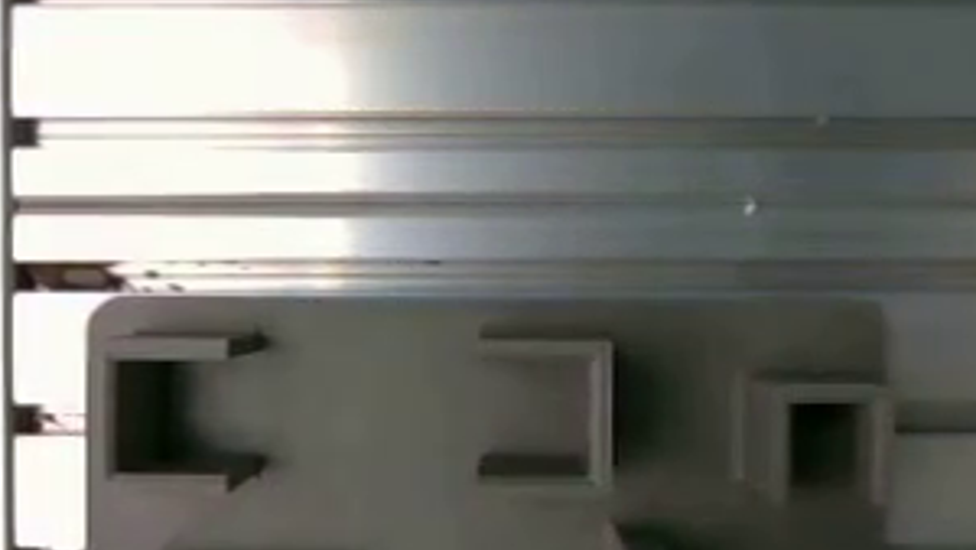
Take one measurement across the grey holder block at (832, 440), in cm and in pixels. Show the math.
True size ~ 4.0 cm
Edge pixels: (737, 437), (890, 442)
Size in pixels = sqrt((890 - 737)**2 + (442 - 437)**2) = 153 px
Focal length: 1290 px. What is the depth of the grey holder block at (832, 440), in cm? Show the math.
Distance from the camera = focal length * true size / size in pixels = 1290 * 4.0 / 153 = 33.7 cm
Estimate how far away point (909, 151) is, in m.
0.36
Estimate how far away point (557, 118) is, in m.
0.36
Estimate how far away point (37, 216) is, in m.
0.36
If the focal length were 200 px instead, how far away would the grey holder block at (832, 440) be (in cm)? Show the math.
Distance from the camera = focal length * true size / size in pixels = 200 * 4.0 / 153 = 5.2 cm
